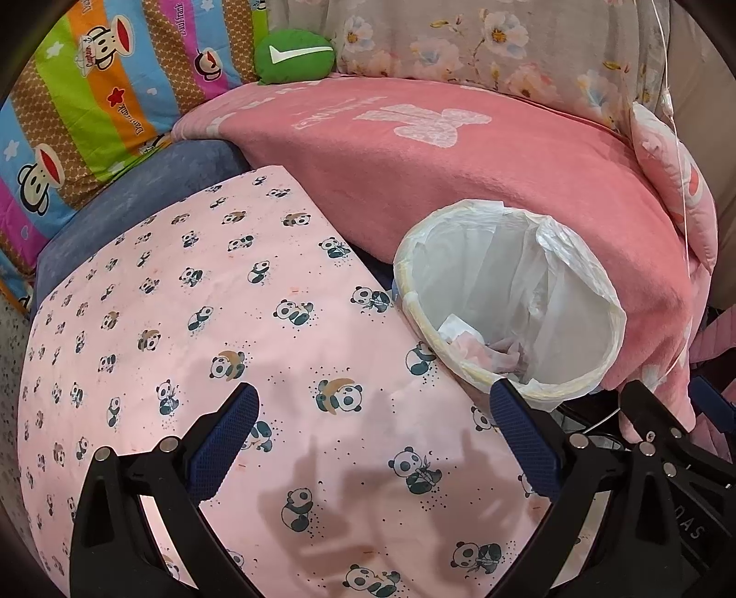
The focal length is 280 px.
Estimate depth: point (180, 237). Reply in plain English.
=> It's about 327 mm away.
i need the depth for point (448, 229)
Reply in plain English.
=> 323 mm from the camera.
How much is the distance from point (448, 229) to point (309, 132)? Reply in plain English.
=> About 334 mm apart.
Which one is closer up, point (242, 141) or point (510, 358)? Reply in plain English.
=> Point (510, 358), it seems.
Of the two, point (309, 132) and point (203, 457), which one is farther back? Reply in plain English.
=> Point (309, 132), it's more distant.
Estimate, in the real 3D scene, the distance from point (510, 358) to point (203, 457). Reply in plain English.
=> Somewhere around 412 mm.
